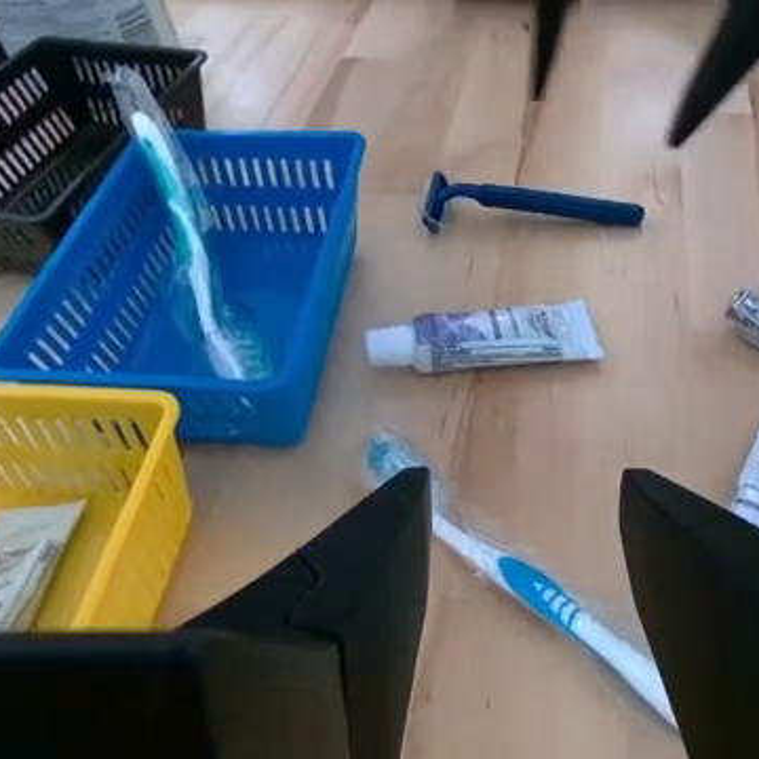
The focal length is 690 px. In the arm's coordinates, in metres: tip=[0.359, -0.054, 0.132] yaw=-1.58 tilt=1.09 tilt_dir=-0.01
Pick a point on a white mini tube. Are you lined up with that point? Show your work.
White mini tube: pixel (515, 336)
Spot straight below the gripper: (503, 745)
Offset right in the picture ≈ 0.011 m
Offset up in the picture ≈ 0.155 m
Picture right, in the arm's axes = (cos(yaw), sin(yaw)) = (cos(-1.58), sin(-1.58)) = (-0.009, -1.000)
Picture up, in the arm's axes = (-sin(yaw), cos(yaw)) = (1.000, -0.009)
Move = offset right × picture right + offset up × picture up = 0.011 × (-0.009, -1.000) + 0.155 × (1.000, -0.009) = (0.155, -0.012) m
Goal = tip + move = (0.359, -0.054) + (0.155, -0.012) = (0.514, -0.066) m
Distance to move = √(0.155² + (-0.012)²) = 0.155 m
Lined up (within 0.02 m)? 0.155 ≥ 0.02, so no
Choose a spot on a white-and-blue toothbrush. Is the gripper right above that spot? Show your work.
White-and-blue toothbrush: pixel (488, 559)
Spot straight below the gripper: (503, 745)
Offset right in the picture ≈ -0.004 m
Offset up in the picture ≈ 0.057 m
Picture right, in the arm's axes = (cos(yaw), sin(yaw)) = (cos(-1.58), sin(-1.58)) = (-0.009, -1.000)
Picture up, in the arm's axes = (-sin(yaw), cos(yaw)) = (1.000, -0.009)
Move = offset right × picture right + offset up × picture up = -0.004 × (-0.009, -1.000) + 0.057 × (1.000, -0.009) = (0.057, 0.003) m
Goal = tip + move = (0.359, -0.054) + (0.057, 0.003) = (0.416, -0.051) m
Distance to move = √(0.057² + 0.003²) = 0.057 m
Lined up (within 0.02 m)? 0.057 ≥ 0.02, so no
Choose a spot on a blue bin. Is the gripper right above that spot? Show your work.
Blue bin: pixel (89, 334)
Spot straight below the gripper: (503, 745)
Offset right in the picture ≈ -0.167 m
Offset up in the picture ≈ 0.147 m
Picture right, in the arm's axes = (cos(yaw), sin(yaw)) = (cos(-1.58), sin(-1.58)) = (-0.009, -1.000)
Picture up, in the arm's axes = (-sin(yaw), cos(yaw)) = (1.000, -0.009)
Move = offset right × picture right + offset up × picture up = -0.167 × (-0.009, -1.000) + 0.147 × (1.000, -0.009) = (0.149, 0.166) m
Goal = tip + move = (0.359, -0.054) + (0.149, 0.166) = (0.508, 0.112) m
Distance to move = √(0.149² + 0.166²) = 0.223 m
Lined up (within 0.02 m)? 0.223 ≥ 0.02, so no
